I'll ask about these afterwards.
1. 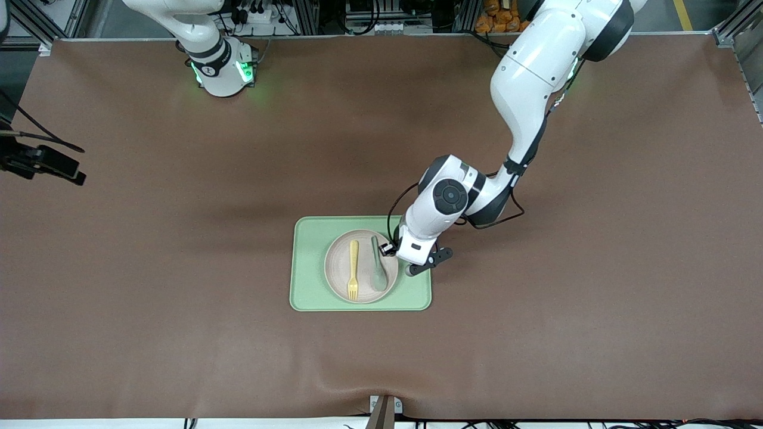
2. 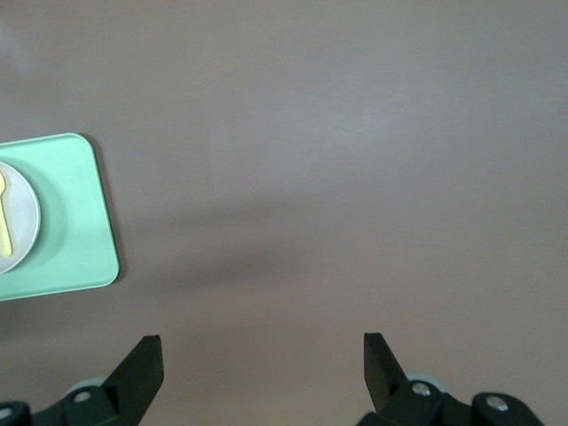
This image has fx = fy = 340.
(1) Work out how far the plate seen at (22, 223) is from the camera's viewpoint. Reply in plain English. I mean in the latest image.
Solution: I'd estimate 23.1 inches.
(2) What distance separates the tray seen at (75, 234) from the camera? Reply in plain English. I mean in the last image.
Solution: Maybe 23.2 inches.
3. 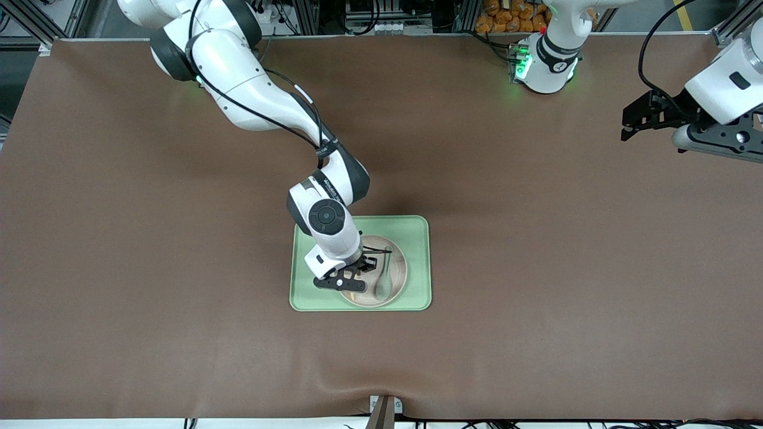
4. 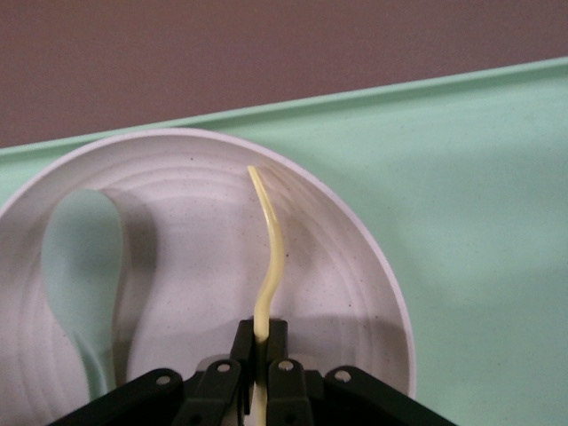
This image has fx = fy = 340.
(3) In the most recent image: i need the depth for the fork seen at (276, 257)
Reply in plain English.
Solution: Estimated at 5.9 inches.
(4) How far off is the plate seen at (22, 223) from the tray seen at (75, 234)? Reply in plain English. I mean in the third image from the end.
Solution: 3.7 inches or so.
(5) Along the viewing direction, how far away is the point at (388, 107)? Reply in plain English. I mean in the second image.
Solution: 21.9 inches or so.
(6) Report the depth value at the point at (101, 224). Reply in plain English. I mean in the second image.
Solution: It's about 23.1 inches away.
